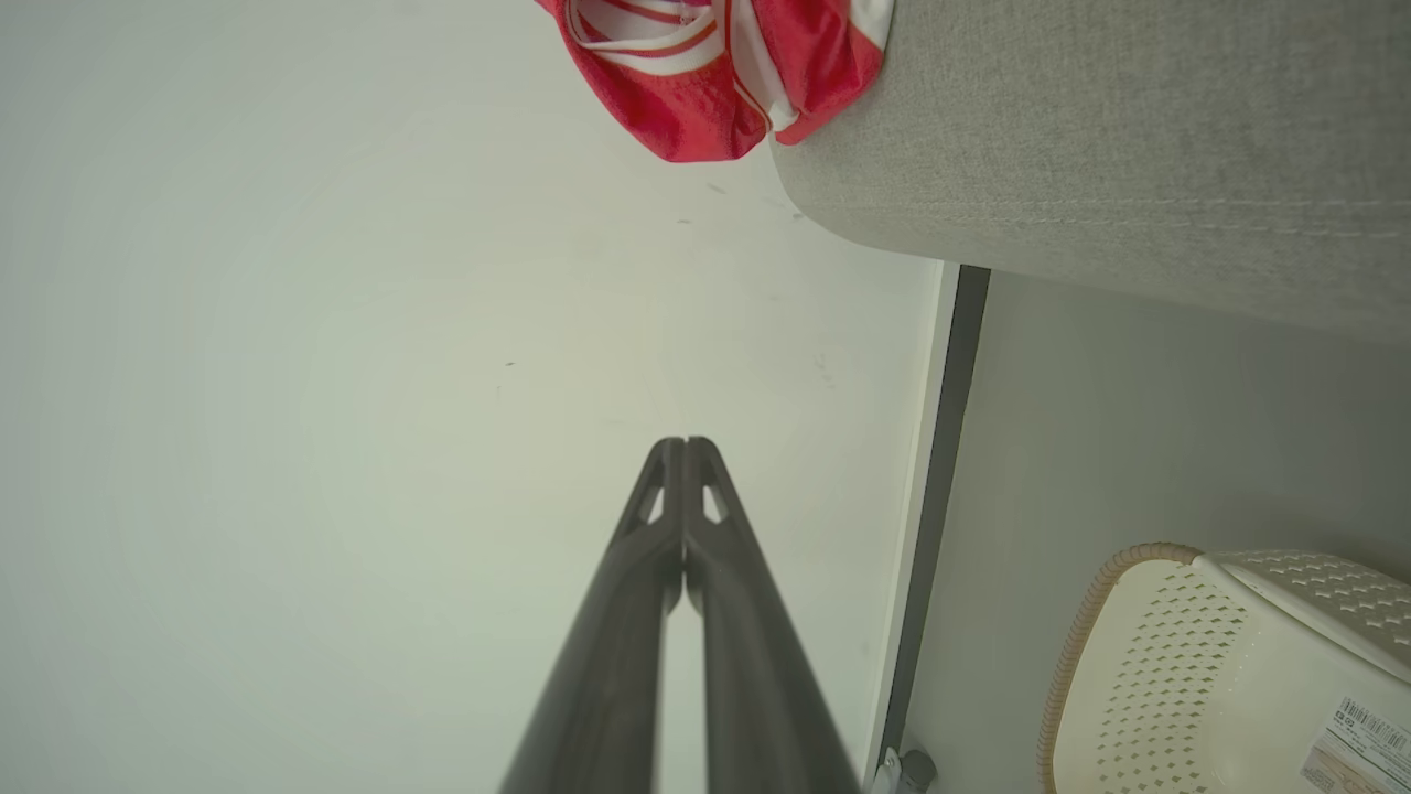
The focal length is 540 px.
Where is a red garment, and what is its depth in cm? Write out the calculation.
Position in the image: (712, 73)
Opposite edges: (588, 81), (872, 81)
Size in pixels = 872 - 588 = 284 px
Actual size ~ 12.3 cm
Distance from the camera = focal length * actual size / size in pixels = 540 * 12.3 / 284 = 23.4 cm
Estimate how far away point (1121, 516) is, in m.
0.517
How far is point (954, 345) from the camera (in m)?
0.669
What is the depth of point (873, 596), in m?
0.846
